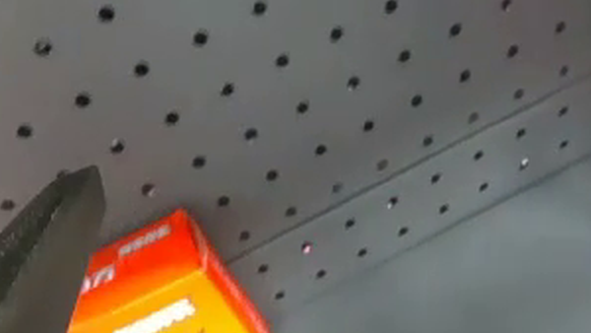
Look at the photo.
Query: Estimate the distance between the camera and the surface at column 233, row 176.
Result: about 0.282m
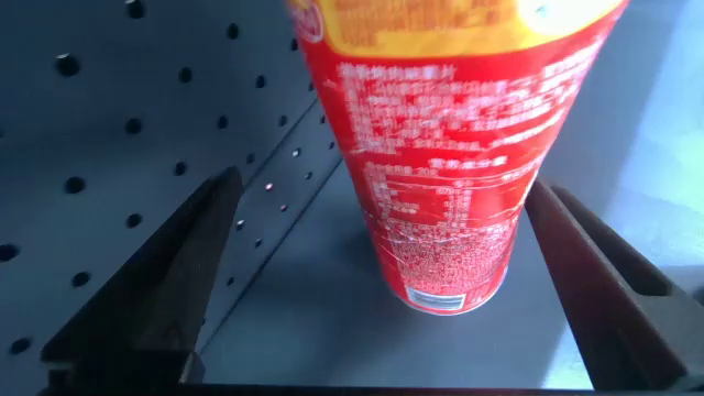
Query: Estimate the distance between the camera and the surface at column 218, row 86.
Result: about 0.127m
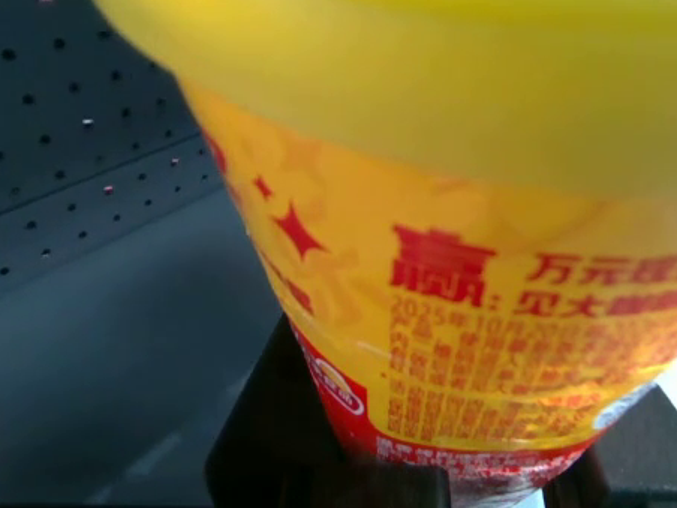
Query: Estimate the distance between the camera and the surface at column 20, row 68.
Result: about 0.269m
